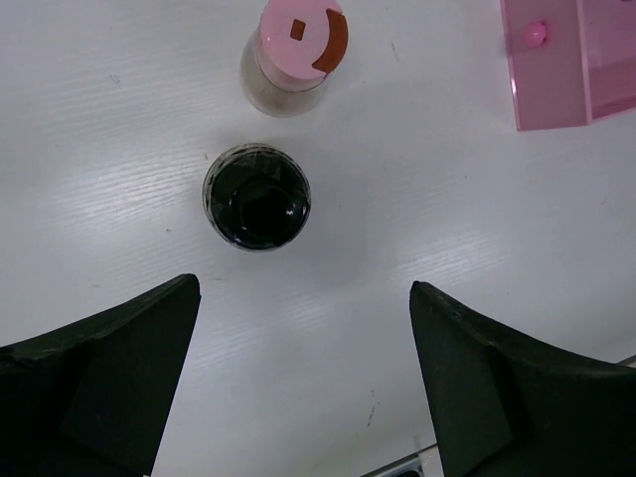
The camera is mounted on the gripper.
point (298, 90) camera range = 230 millimetres
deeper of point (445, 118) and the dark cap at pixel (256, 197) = Point (445, 118)
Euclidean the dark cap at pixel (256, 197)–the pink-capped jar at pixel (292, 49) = 81 millimetres
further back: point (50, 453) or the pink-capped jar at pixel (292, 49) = The pink-capped jar at pixel (292, 49)
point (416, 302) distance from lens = 138 millimetres
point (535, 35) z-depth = 295 millimetres
